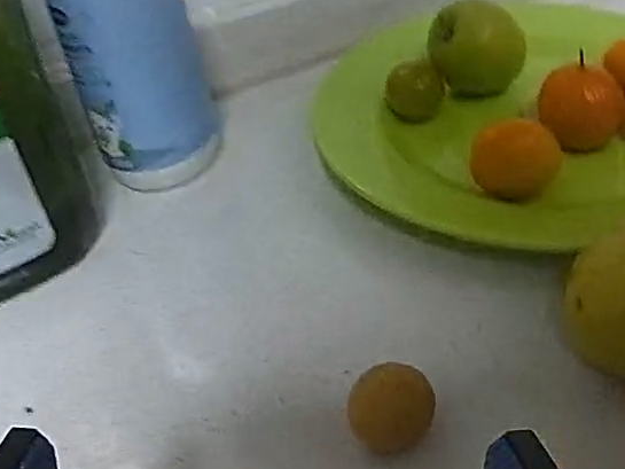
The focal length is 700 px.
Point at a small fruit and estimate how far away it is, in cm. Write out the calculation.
Pixel: (515, 156)
Edge pixels: (516, 118), (516, 201)
Size in pixels = 201 - 118 = 83 px
True size: about 3.3 cm
Distance = focal length * true size / size in pixels = 700 * 3.3 / 83 = 27.8 cm
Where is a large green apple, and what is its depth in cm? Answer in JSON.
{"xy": [477, 43], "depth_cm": 31.7}
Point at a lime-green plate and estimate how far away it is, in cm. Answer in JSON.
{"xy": [400, 166], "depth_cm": 29.4}
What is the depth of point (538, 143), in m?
0.26
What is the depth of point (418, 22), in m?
0.39
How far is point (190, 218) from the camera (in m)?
0.32
